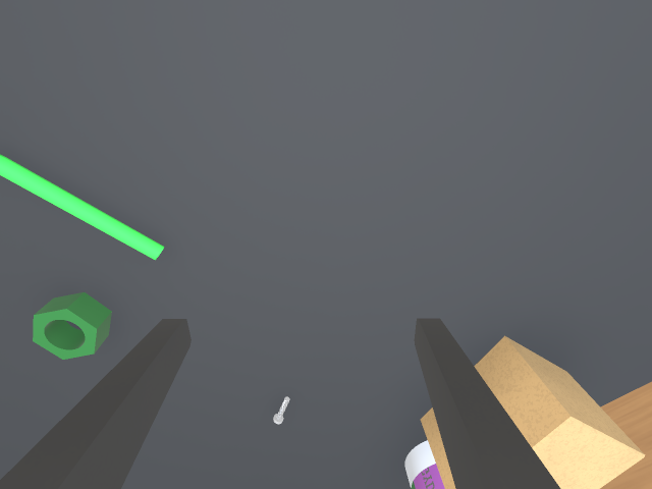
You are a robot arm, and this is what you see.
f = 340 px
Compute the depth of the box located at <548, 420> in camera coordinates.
approximately 148 millimeters
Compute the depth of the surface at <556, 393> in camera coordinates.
approximately 155 millimeters
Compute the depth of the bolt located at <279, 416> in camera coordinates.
approximately 197 millimeters
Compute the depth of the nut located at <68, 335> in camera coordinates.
approximately 164 millimeters
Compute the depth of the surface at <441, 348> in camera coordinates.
approximately 91 millimeters
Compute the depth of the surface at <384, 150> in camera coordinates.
approximately 143 millimeters
